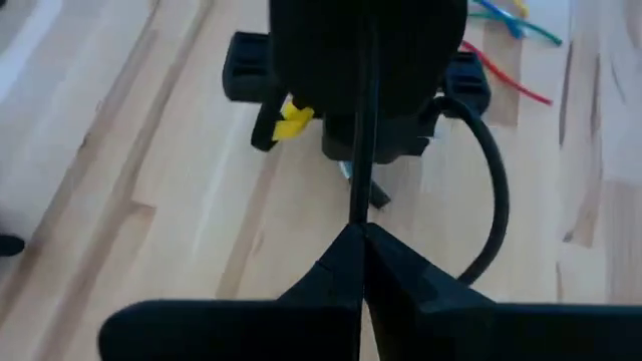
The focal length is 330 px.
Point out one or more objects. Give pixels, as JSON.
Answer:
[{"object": "thin straight dark zip-tie strip", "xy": [360, 150]}]

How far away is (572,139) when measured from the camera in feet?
1.092

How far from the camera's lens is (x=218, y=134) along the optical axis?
30.2 centimetres

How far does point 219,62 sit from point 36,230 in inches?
8.47

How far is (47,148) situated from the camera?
0.283 m

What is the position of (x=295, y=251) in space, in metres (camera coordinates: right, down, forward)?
(-0.024, 0.057, 0.274)

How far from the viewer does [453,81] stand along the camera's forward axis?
0.713ft

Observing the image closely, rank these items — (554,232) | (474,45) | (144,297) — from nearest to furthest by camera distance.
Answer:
1. (144,297)
2. (554,232)
3. (474,45)

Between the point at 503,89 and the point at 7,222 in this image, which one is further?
the point at 503,89

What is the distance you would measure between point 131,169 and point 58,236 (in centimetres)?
7.5

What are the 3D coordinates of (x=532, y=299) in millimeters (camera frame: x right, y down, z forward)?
(180, 100, 278)

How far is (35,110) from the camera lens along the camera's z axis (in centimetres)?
29.3

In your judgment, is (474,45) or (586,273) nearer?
(586,273)

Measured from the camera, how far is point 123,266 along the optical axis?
0.847 ft

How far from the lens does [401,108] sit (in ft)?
0.439

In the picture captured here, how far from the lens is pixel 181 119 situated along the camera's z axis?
30.3 cm

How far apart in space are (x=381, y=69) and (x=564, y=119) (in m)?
0.323

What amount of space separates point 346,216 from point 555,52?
0.315 meters
